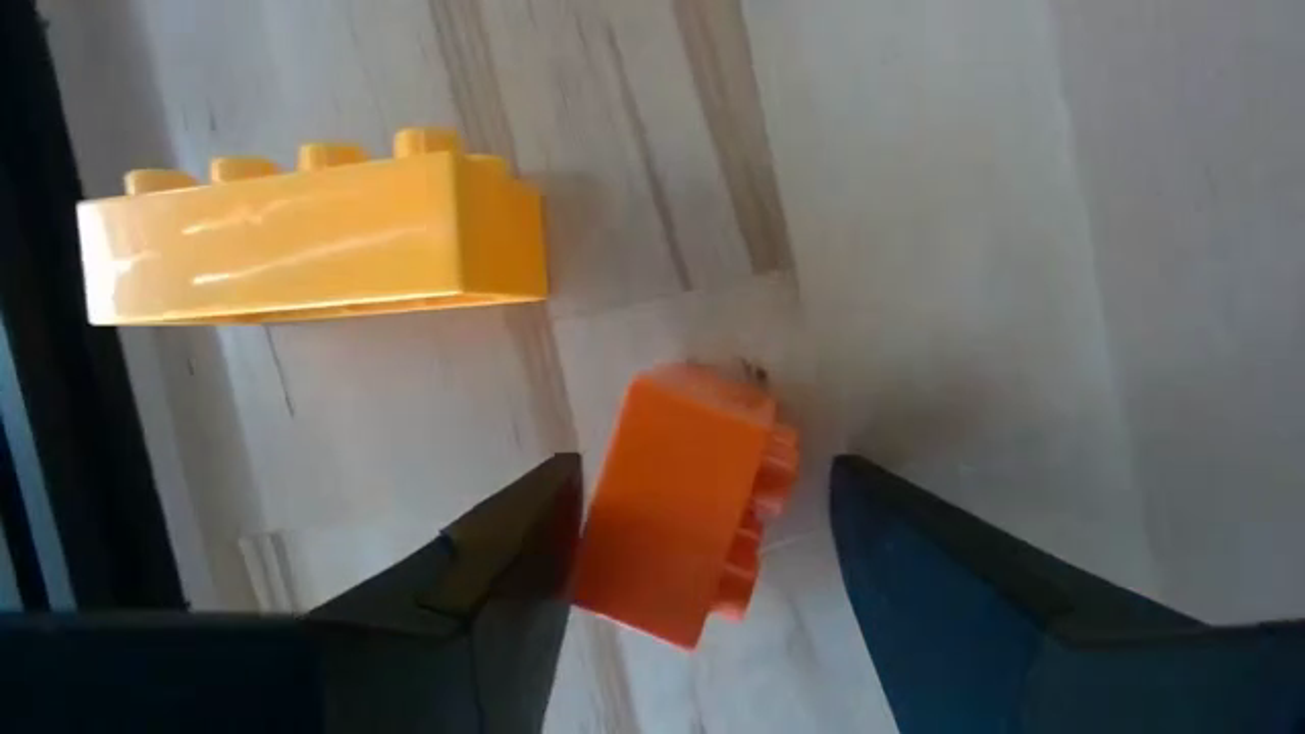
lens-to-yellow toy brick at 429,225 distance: 88 millimeters.
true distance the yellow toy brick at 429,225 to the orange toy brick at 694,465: 48 millimeters.
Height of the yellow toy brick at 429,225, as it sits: 31 millimeters.
